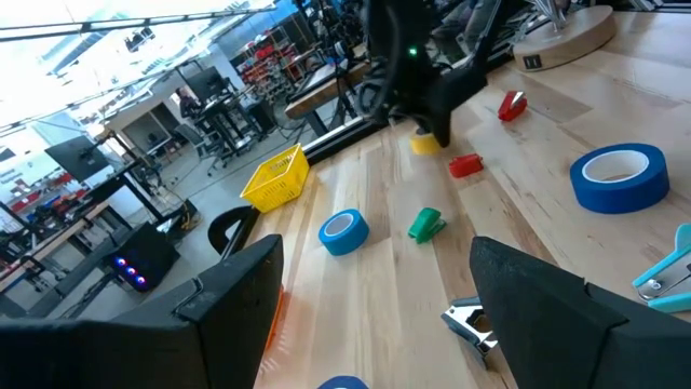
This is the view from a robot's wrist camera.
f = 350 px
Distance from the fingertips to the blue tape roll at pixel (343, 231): 282 millimetres.
